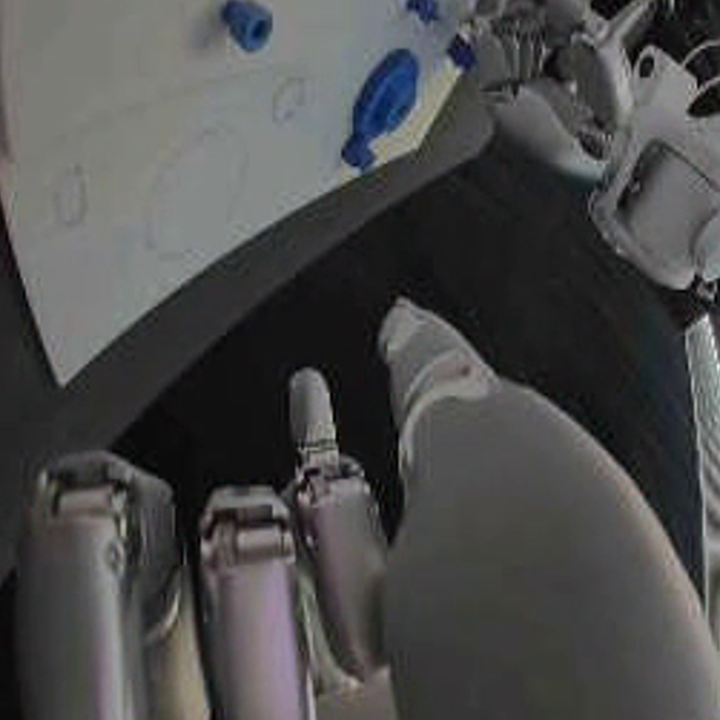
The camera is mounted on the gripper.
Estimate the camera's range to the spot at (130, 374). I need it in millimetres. The depth is 248 millimetres.
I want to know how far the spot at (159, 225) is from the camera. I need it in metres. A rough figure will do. It's about 0.18 metres away.
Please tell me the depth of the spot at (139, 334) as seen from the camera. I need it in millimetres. Somewhere near 233 millimetres.
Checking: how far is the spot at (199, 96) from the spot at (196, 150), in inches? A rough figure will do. 1 inch or so.
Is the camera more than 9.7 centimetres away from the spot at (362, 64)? Yep
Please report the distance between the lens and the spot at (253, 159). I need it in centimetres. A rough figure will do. I'd say 21 centimetres.
